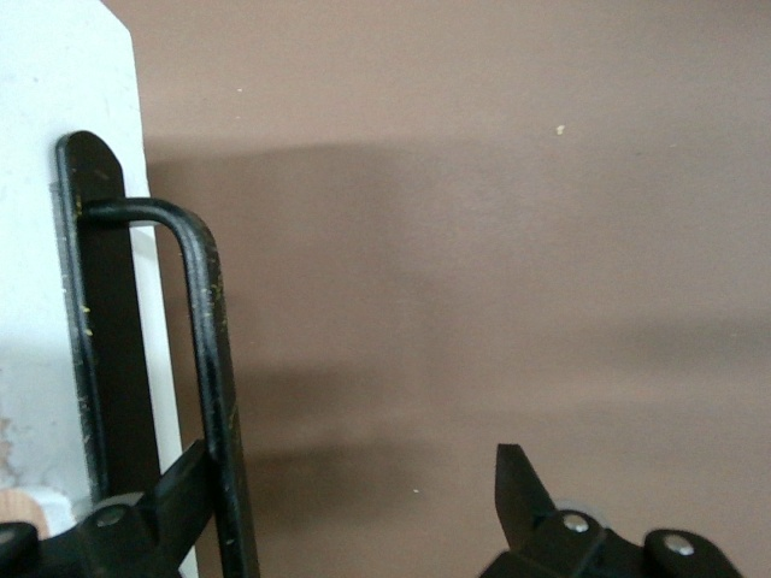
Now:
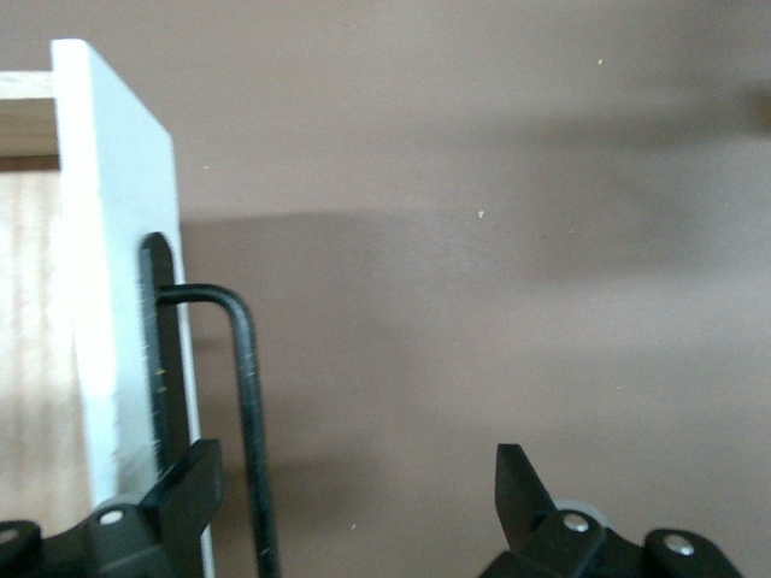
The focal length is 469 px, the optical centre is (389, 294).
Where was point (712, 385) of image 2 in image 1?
out of view
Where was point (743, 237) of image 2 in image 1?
out of view
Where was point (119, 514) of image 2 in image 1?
on the gripper
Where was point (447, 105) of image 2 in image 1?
out of view
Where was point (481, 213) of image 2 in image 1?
[560, 128]
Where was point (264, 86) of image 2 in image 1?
out of view
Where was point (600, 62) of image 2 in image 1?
out of view
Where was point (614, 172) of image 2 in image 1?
[735, 66]
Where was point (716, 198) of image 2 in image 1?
out of view
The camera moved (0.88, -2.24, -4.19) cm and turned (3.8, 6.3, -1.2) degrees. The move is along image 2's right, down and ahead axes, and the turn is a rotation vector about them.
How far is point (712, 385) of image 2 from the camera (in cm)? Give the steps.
In image 1: out of view, so can't triangulate
Depth by eye ≈ 35.2 cm
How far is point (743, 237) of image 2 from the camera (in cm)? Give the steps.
In image 1: out of view, so can't triangulate
Depth by eye ≈ 36.0 cm
